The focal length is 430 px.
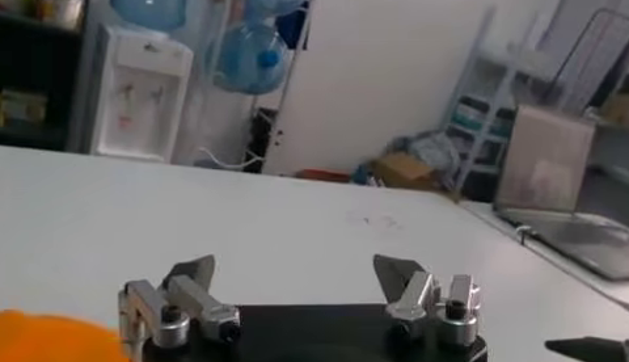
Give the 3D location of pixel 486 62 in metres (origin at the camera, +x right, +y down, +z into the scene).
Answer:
(1.060, -0.736, 2.749)

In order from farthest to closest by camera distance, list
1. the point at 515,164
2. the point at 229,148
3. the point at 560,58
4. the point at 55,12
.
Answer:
the point at 560,58 → the point at 229,148 → the point at 55,12 → the point at 515,164

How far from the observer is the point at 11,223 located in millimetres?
395

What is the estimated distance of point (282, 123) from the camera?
86.65 inches

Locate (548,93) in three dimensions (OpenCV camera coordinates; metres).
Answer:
(1.549, -0.583, 2.995)

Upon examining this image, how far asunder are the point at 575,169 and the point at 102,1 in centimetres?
156.3

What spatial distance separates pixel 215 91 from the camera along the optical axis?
194.7cm

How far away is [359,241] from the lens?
62.8 cm

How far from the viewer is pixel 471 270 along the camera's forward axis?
66.7 cm

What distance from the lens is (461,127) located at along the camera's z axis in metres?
2.779

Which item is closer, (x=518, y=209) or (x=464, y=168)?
(x=518, y=209)

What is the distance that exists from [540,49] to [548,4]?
0.275 meters

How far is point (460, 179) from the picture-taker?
263.7cm

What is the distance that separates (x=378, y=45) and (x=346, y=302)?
202.8cm

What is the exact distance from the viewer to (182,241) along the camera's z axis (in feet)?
1.544

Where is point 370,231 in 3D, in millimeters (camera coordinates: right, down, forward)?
(83, 77, 676)

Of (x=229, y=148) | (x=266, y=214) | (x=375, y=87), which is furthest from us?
(x=375, y=87)

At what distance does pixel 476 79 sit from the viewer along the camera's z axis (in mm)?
2764

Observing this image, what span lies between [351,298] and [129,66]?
1217 millimetres

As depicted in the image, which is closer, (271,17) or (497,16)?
(271,17)

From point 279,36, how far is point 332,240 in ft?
4.242

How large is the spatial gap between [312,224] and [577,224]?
0.784 meters

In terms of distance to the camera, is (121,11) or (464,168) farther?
(464,168)
